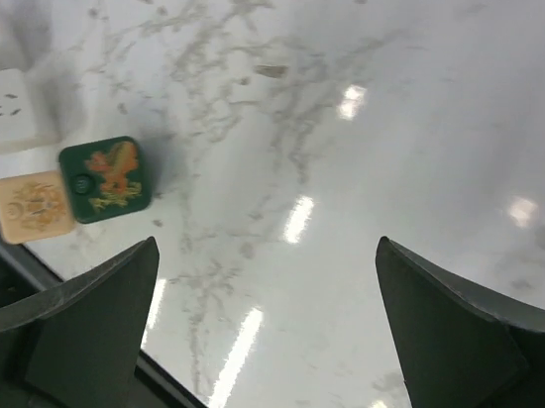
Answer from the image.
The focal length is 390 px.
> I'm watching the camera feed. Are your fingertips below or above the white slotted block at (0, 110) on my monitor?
Below
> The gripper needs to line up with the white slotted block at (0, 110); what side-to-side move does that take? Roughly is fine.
23 cm to the left
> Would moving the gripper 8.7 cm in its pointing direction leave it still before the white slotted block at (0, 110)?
Yes
